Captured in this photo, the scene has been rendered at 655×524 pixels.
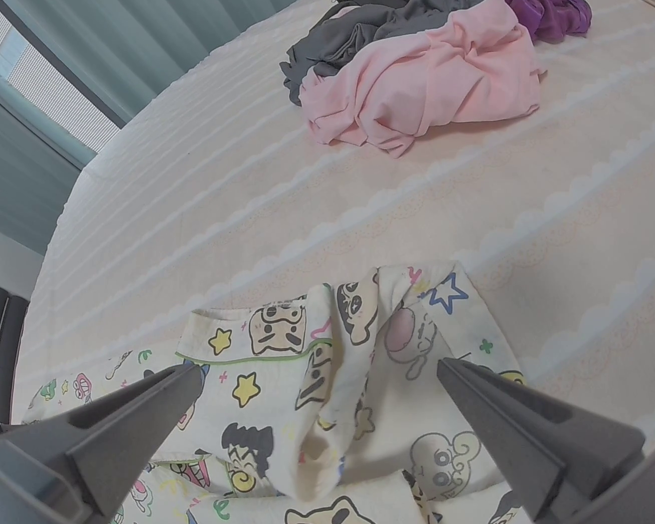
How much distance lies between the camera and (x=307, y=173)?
0.820 feet

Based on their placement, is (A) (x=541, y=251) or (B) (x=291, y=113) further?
(B) (x=291, y=113)

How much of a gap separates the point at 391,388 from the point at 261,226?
0.179m

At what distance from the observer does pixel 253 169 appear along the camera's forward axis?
29.0cm

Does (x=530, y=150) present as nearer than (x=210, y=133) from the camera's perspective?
Yes

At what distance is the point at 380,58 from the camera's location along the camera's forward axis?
0.182m

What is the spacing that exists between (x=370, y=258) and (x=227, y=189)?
7.94 inches

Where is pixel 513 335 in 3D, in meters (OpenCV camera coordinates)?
(0.110, 0.045, 0.135)

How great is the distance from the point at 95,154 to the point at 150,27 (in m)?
0.886

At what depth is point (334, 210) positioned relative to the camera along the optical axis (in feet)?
0.720

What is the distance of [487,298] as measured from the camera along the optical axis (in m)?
0.149

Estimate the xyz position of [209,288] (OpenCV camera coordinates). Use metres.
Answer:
(-0.115, 0.027, 0.239)

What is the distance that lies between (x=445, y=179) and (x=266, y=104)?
12.07 inches

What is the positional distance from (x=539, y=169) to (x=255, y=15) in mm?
1451

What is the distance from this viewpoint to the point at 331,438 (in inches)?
4.47

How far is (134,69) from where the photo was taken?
35.85 inches

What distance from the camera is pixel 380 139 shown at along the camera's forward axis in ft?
0.686

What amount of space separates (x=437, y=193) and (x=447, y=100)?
0.075 meters

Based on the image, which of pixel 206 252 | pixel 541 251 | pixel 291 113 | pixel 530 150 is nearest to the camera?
pixel 541 251

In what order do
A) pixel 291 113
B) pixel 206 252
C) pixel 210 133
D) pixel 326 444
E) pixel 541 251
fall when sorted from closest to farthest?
pixel 326 444
pixel 541 251
pixel 206 252
pixel 291 113
pixel 210 133

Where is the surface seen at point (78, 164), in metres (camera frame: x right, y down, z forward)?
(-1.559, -0.579, 1.132)

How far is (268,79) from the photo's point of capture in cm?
40.0

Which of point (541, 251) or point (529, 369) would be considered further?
point (541, 251)
